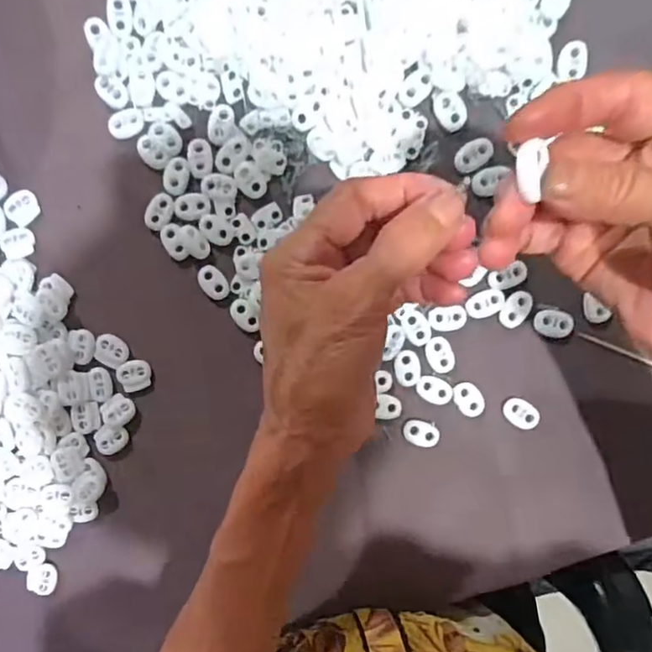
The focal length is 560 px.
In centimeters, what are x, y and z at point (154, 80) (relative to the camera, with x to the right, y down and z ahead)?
(-10.7, -14.3, 36.4)

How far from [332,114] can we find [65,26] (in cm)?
17.0

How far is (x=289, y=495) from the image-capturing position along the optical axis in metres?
0.235

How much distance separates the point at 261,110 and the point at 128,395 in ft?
0.625

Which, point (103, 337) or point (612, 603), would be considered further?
point (612, 603)

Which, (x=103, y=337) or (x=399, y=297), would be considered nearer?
(x=399, y=297)

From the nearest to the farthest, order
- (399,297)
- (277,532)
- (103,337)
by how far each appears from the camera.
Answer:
(277,532), (399,297), (103,337)

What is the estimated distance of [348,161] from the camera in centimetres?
37.1

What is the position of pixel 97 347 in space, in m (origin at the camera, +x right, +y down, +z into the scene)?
(-0.148, 0.014, 0.346)

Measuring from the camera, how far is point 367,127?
376 mm

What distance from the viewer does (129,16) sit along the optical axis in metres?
0.363

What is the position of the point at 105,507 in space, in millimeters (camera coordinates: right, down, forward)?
(-150, 122, 345)

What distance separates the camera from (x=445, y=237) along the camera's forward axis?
233 millimetres

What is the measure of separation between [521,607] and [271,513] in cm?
29.5

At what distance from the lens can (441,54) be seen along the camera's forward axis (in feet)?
1.248

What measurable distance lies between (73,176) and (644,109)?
0.291 metres

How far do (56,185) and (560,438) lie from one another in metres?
0.355

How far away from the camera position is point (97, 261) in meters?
0.366

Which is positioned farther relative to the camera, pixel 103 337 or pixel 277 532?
pixel 103 337

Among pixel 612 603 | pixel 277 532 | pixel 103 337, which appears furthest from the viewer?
pixel 612 603

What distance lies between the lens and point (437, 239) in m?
0.230

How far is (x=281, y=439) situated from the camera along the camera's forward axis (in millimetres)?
227

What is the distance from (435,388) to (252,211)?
0.159 meters
